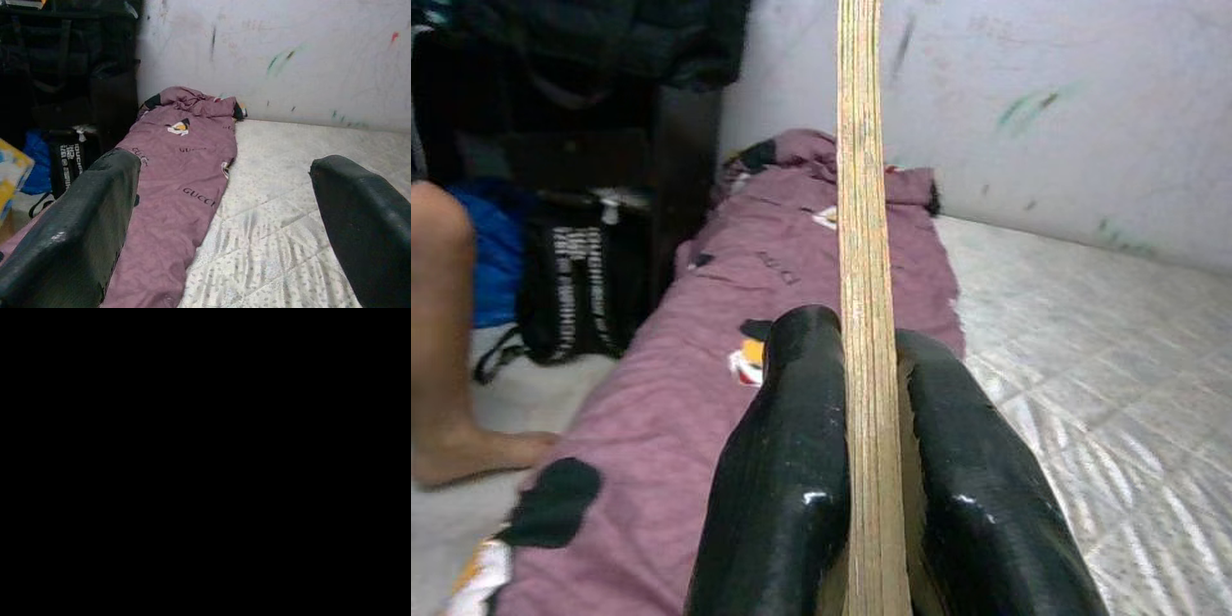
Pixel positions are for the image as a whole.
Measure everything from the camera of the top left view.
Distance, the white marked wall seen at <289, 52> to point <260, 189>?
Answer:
68.5 centimetres
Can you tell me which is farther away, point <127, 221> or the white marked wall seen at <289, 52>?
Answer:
The white marked wall seen at <289, 52>
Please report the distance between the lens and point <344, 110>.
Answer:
118.4 centimetres
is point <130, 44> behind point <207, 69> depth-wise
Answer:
No
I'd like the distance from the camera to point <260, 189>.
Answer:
76.4 centimetres
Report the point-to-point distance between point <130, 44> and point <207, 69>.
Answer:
36.2 centimetres
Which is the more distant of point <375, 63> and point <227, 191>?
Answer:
Point <375, 63>
